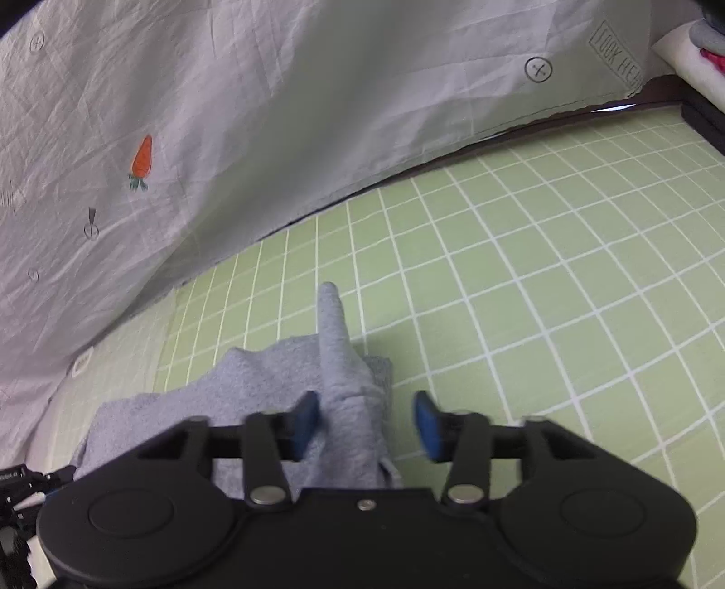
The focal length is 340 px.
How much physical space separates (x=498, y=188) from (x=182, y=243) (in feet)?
1.216

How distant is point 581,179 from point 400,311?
210mm

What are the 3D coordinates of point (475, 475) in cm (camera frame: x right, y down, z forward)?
(2.2, 3.3, 6.3)

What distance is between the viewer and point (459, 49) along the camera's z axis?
0.240 m

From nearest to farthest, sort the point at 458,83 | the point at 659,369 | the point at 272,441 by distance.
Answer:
the point at 272,441
the point at 659,369
the point at 458,83

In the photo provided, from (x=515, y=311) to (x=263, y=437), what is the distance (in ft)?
0.573

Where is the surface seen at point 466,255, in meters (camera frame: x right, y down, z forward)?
(0.074, -0.044, 0.247)

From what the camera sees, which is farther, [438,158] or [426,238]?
[438,158]

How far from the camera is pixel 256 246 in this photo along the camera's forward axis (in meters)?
0.396

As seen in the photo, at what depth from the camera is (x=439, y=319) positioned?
0.222 meters

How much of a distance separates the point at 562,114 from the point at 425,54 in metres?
0.179

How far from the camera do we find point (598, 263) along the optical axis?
19.3 cm

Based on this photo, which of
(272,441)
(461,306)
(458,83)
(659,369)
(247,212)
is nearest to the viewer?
(272,441)

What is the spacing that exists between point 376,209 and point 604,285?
0.755 ft

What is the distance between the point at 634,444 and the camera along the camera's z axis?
12.2 cm

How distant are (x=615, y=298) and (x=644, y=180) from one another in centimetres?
15.2

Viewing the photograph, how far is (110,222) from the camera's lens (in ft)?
1.129

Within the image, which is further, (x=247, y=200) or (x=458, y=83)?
(x=247, y=200)

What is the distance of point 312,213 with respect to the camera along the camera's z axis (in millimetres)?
386

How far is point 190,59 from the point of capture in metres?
0.230

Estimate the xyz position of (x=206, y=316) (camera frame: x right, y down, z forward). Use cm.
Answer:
(-18.3, 0.2, 34.9)

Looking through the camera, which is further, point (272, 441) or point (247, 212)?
point (247, 212)

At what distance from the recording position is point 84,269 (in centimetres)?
38.0
